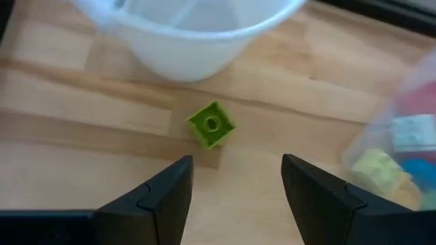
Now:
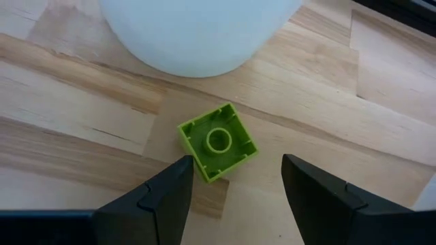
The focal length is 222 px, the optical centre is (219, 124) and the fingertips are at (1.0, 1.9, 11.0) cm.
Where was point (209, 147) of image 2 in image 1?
[207, 128]
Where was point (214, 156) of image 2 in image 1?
[210, 133]
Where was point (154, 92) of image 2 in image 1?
[168, 95]
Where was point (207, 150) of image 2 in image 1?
[206, 131]
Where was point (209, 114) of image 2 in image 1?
[204, 109]
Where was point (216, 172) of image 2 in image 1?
[213, 142]
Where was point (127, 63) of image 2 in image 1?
[148, 78]
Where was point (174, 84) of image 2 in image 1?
[180, 88]
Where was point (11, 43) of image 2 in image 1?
[74, 74]
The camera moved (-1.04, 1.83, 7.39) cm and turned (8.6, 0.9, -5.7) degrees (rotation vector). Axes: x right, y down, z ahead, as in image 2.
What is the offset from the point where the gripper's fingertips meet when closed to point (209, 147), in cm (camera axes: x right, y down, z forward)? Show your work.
Same point in image 1: (207, 128)
Lens distortion: small
With the camera's turn undone = (207, 128) rotated by (-8.6, -0.9, 5.7) degrees = (201, 160)
Shift in y = 160 - 147 = 13 px
Pixels from centre = 160 - 124 = 36 px
Depth = (focal length * move down - pixels from centre * move ahead) / shift = (222 * 1.83 - 36 * 7.39) / 13 = (406.26 - 266.04) / 13 = 140.22 / 13 = 10.8 cm
Right of the camera = (x - centre x) * depth / focal length = (209 - 219) * 10.8 / 222 = -0.5 cm
Down from the camera = (y - centre y) * depth / focal length = (147 - 124) * 10.8 / 222 = 1.1 cm
From the fingertips = (right, down, depth) - fingertips = (-0.5, 1.1, 10.8) - (1.0, 1.9, 11.0) = (-1.5, -0.8, -0.2) cm
Between the fingers? yes
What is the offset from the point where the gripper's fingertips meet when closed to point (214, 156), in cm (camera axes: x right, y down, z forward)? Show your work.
Same point in image 1: (210, 133)
Lens distortion: small
With the camera's turn undone = (210, 133) rotated by (-8.6, -0.9, 5.7) degrees = (204, 166)
Shift in x = 204 - 214 = -10 px
Pixels from centre = 204 - 219 = -15 px
Depth = (focal length * move right - pixels from centre * move ahead) / shift = (222 * (-1.04) - (-15) * 7.39) / (-10) = (-230.88 - (-110.85)) / (-10) = -120.03 / (-10) = 12.0 cm
Right of the camera = (x - centre x) * depth / focal length = (214 - 219) * 12.0 / 222 = -0.3 cm
Down from the camera = (y - centre y) * depth / focal length = (156 - 124) * 12.0 / 222 = 1.7 cm
From the fingertips = (right, down, depth) - fingertips = (-0.3, 1.7, 12.0) - (1.0, 1.9, 11.0) = (-1.3, -0.2, 1.0) cm
Between the fingers? maybe
